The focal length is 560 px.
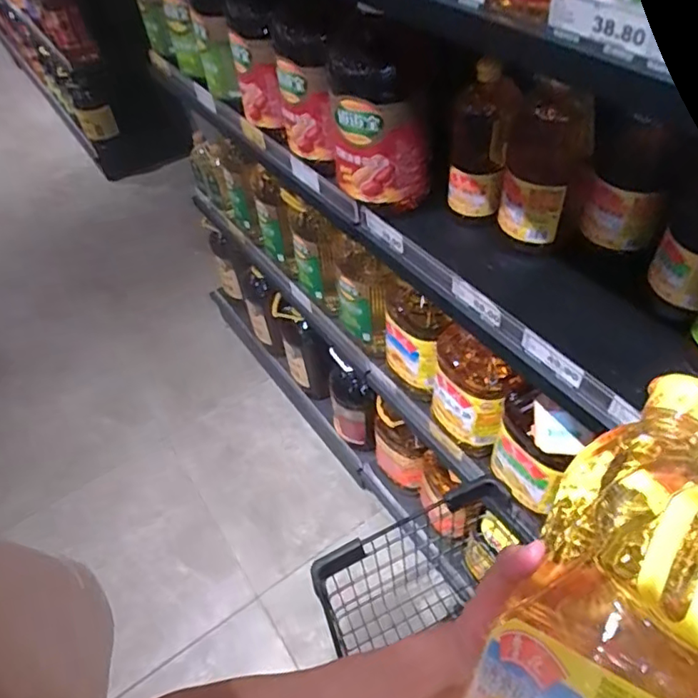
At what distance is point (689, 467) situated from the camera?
31.8 centimetres

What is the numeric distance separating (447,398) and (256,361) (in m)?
0.954

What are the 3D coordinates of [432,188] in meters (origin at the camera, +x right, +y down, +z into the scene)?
(0.130, -0.251, 0.880)

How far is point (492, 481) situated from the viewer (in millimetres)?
826

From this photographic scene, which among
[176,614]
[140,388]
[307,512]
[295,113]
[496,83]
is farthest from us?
[140,388]

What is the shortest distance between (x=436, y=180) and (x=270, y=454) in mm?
1062

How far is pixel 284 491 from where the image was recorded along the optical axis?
1.621 metres

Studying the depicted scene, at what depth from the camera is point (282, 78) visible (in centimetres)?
85.5

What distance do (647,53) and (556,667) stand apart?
1.361 ft

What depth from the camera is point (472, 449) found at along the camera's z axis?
1.021 m

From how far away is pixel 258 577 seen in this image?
1.476 metres

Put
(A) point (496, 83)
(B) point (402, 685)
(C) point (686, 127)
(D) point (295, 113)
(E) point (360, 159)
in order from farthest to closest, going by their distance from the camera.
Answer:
(D) point (295, 113) → (E) point (360, 159) → (A) point (496, 83) → (C) point (686, 127) → (B) point (402, 685)

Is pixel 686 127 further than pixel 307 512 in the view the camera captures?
No

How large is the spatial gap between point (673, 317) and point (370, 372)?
60.3 centimetres

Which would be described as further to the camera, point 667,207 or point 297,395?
point 297,395

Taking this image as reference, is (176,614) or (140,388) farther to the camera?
(140,388)

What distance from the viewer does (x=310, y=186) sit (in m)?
1.011

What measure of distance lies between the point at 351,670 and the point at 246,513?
1267 mm

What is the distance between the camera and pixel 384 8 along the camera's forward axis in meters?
0.714

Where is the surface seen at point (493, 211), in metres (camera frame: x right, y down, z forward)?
(0.219, -0.208, 0.850)

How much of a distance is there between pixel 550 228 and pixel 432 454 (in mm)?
625

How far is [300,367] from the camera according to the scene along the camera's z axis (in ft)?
5.000

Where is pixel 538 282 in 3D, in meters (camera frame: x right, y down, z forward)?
(0.267, -0.094, 0.790)
